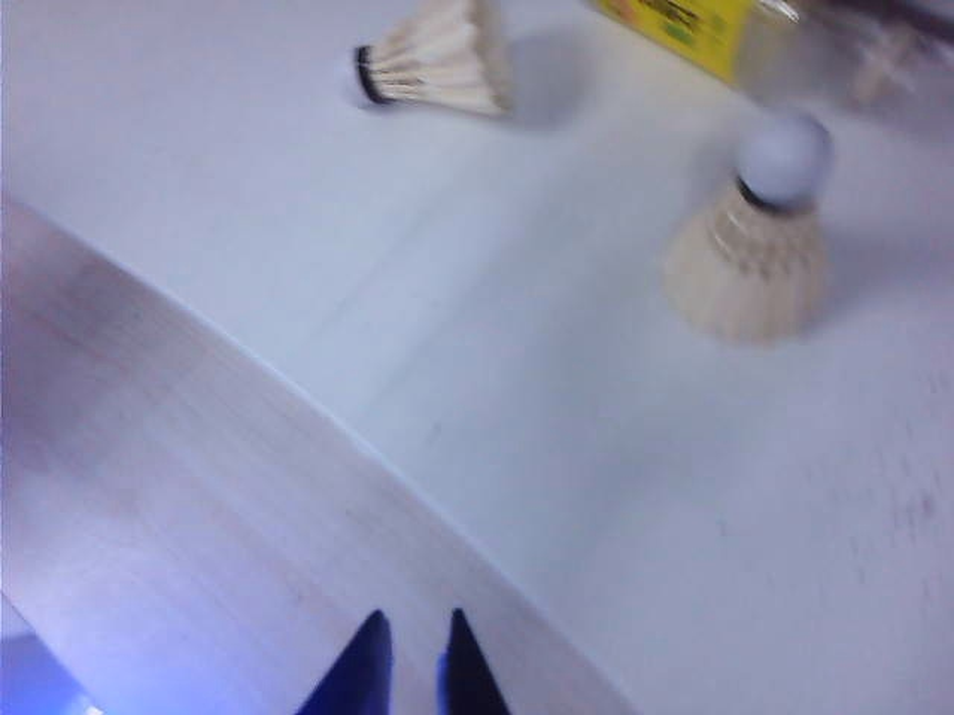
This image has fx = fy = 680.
Please estimate how far the upright shuttlecock located at 753,240 lies ahead of the gripper tips along its pointing axis. Reply in plain English.
For the fingertips to be even with the upright shuttlecock located at 753,240, the arm must advance 158 millimeters.

How far left or right of the fingertips is the upright shuttlecock located at 753,240? Reply in plain English.
Measured left/right from the fingertips, the upright shuttlecock located at 753,240 sits 97 millimeters to the right.

